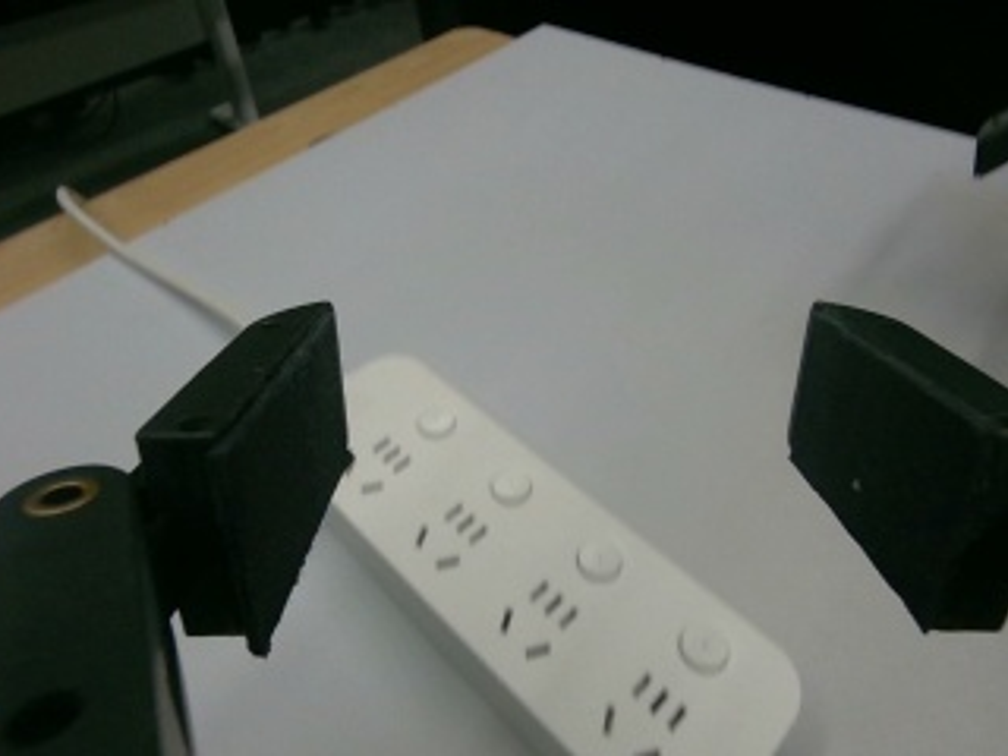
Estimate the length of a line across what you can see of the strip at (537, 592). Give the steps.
Real size ≈ 6.8 cm
Opposite edges: (479, 667), (604, 509)
Size in the image = √((604 − 479)² + (667 − 509)²) = 201 px
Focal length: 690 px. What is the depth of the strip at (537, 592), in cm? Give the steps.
Distance from the camera = focal length × real size ÷ size in the image = 690 × 6.8 ÷ 201 = 23.3 cm
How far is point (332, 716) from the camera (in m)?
0.224
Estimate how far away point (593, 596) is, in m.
0.220
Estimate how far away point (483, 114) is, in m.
0.514
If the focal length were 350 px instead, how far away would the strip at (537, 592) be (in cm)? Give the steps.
Distance from the camera = focal length × real size ÷ size in the image = 350 × 6.8 ÷ 201 = 11.8 cm
